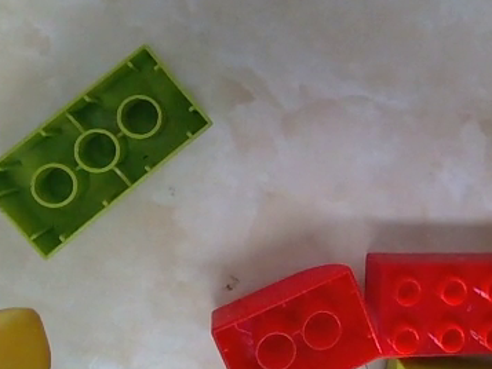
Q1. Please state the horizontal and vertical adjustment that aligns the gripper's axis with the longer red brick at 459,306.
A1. 4.8 cm right, 5.7 cm down

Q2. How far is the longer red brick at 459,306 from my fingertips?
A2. 10.3 cm

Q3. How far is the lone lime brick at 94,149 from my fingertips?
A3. 10.2 cm

